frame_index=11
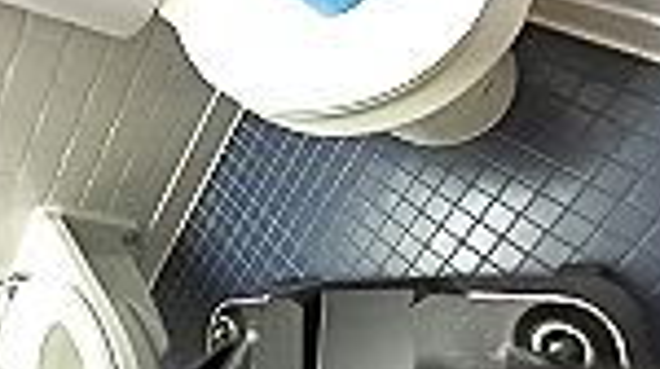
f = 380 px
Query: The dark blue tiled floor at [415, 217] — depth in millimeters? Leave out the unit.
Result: 824
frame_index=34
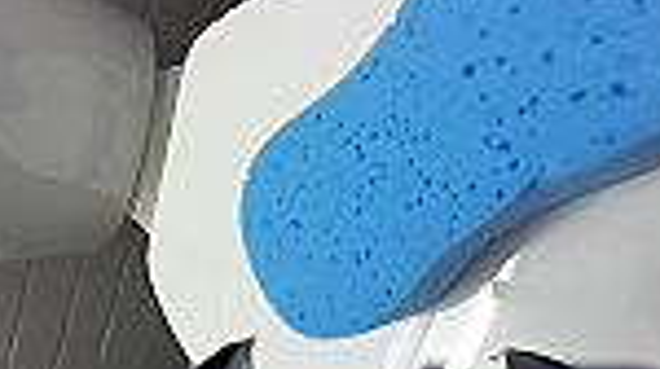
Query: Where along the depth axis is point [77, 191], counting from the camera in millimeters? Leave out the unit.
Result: 398
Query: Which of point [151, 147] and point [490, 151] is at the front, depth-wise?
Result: point [490, 151]
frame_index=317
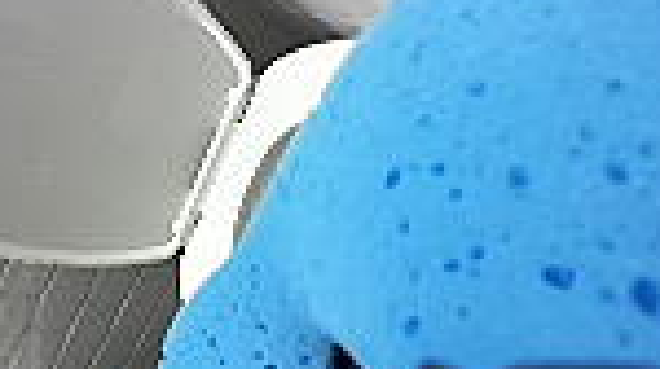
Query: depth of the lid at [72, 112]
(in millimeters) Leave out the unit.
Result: 417
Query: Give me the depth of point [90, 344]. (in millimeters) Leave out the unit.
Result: 846
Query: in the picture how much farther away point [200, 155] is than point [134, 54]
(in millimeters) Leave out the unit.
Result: 69
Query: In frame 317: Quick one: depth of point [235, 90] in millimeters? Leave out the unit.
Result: 504
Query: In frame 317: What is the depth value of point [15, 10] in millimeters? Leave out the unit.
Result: 354
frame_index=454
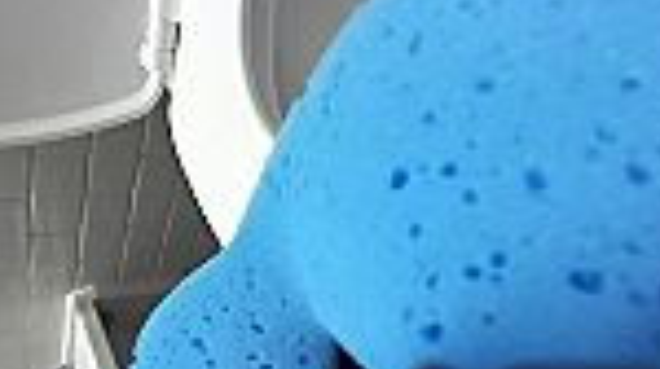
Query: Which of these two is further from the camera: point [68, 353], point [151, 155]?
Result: point [68, 353]
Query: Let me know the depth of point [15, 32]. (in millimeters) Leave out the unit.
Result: 255
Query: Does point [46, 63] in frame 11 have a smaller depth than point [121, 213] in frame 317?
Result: no
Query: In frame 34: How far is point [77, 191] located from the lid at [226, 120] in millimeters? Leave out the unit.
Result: 183
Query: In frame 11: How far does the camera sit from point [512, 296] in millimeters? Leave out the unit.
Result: 473
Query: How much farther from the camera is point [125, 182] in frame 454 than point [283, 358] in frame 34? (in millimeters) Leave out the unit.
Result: 423
